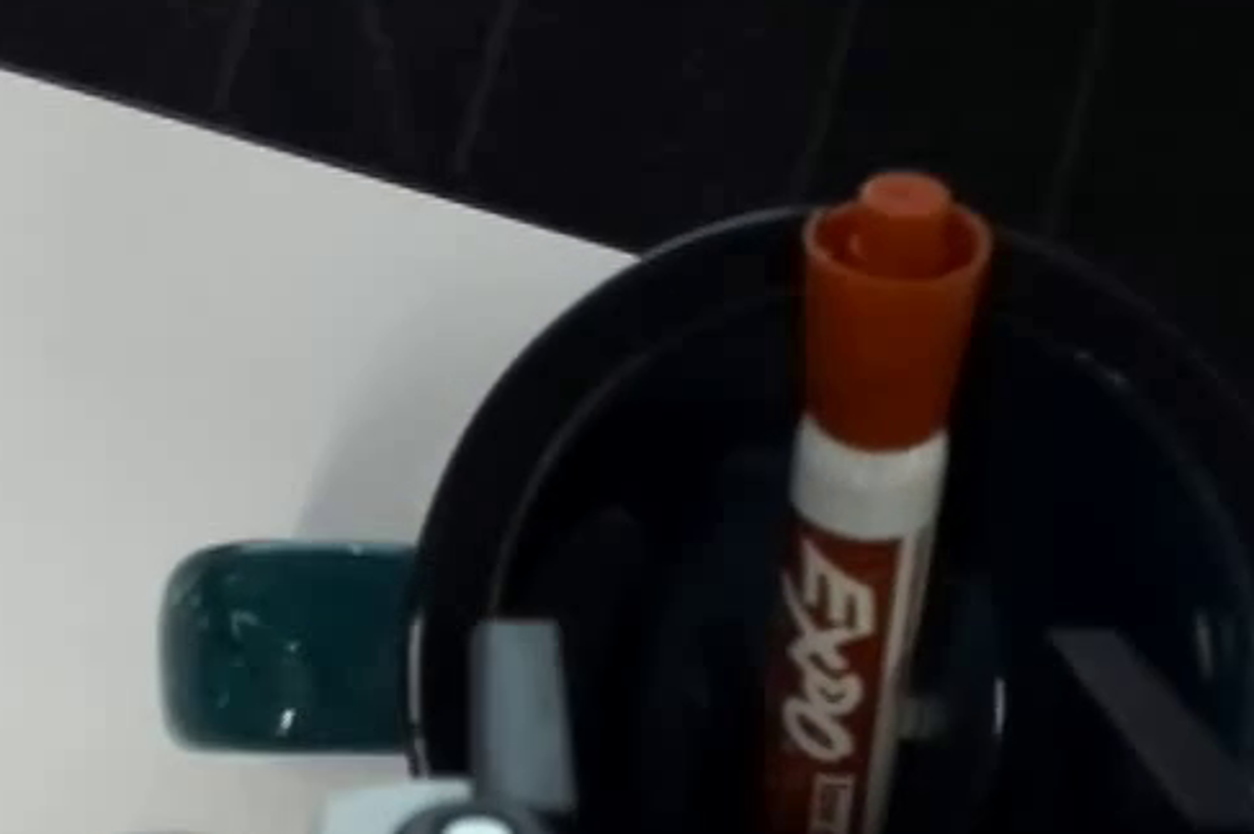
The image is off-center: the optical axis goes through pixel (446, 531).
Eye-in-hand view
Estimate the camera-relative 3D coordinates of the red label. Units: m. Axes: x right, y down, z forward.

(0.047, 0.023, 0.232)

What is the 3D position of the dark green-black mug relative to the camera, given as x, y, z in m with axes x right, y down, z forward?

(0.020, -0.005, 0.227)

